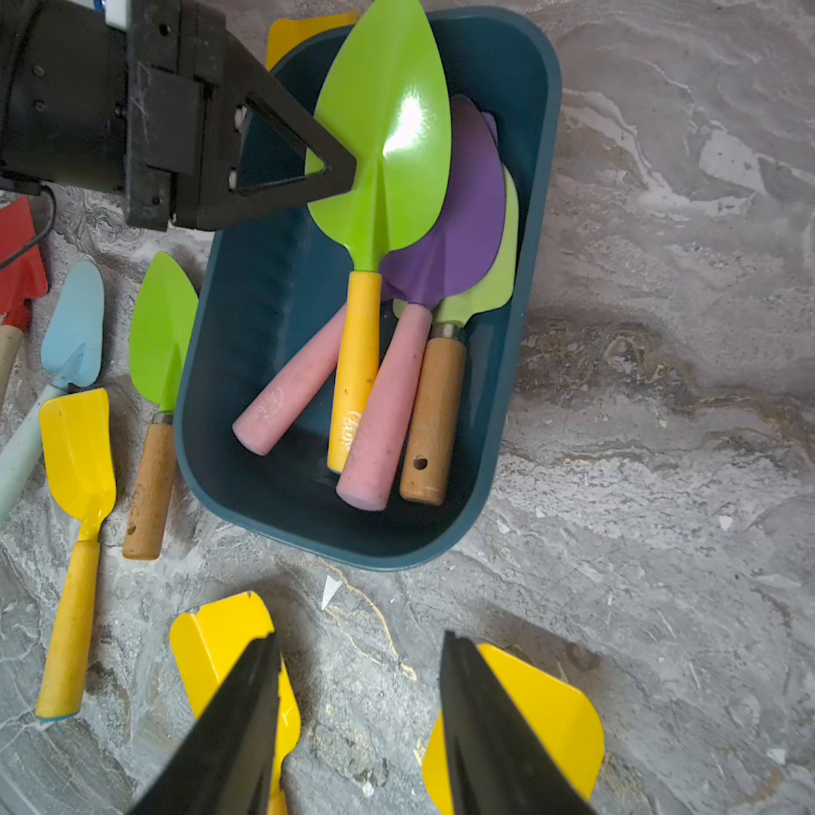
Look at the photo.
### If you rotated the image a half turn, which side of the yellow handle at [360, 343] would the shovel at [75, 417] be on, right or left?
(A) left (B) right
B

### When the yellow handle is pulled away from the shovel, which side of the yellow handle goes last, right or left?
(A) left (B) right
A

